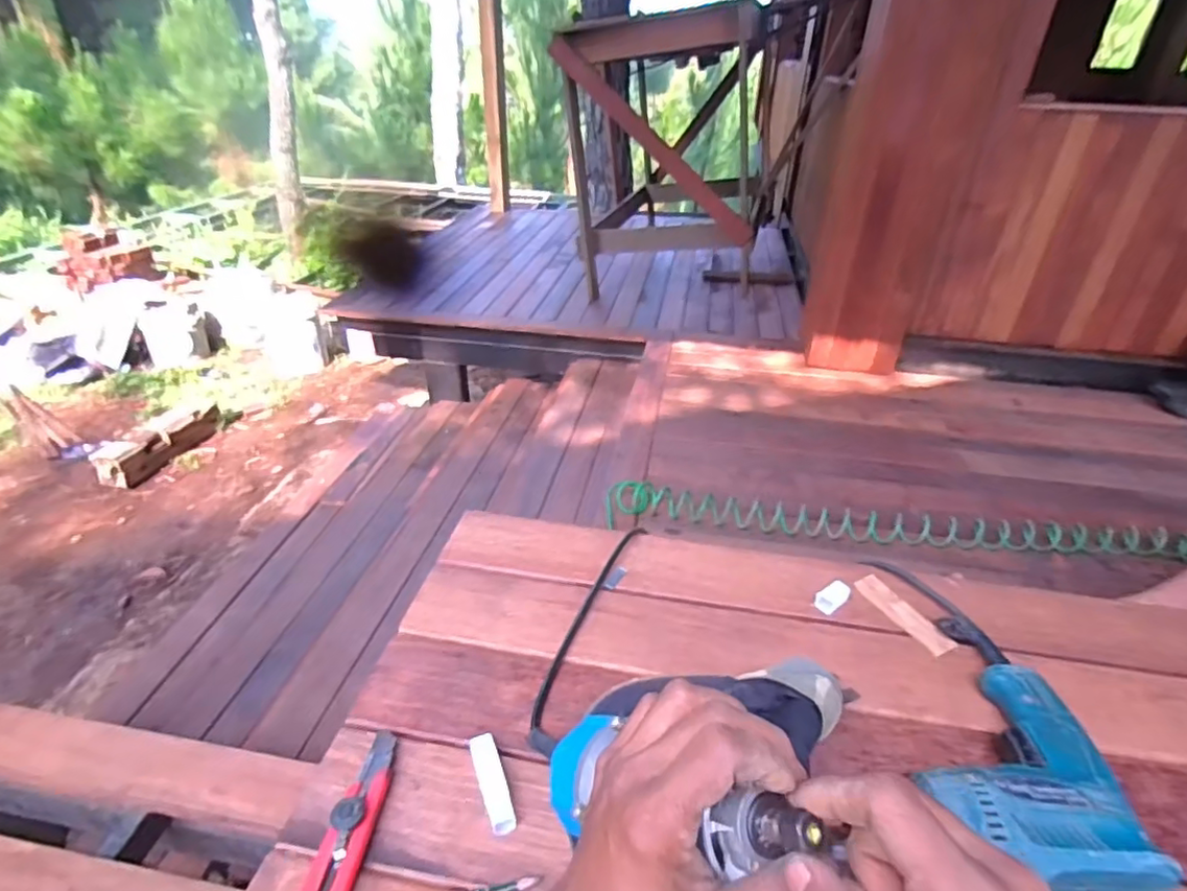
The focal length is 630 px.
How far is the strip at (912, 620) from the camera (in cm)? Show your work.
Edges: (859, 578), (947, 653)
Physical span ≈ 11.1 cm
Apparent span = √((947 − 859)² + (653 − 578)²) = 116 px
Distance from the camera = focal length × physical span / apparent span = 630 × 11.1 / 116 = 60.3 cm
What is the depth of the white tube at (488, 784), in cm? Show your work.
Edges: (479, 734), (507, 835)
Physical span ≈ 7.5 cm
Apparent span = √((507 − 479)² + (835 − 734)²) = 105 px
Distance from the camera = focal length × physical span / apparent span = 630 × 7.5 / 105 = 45.0 cm
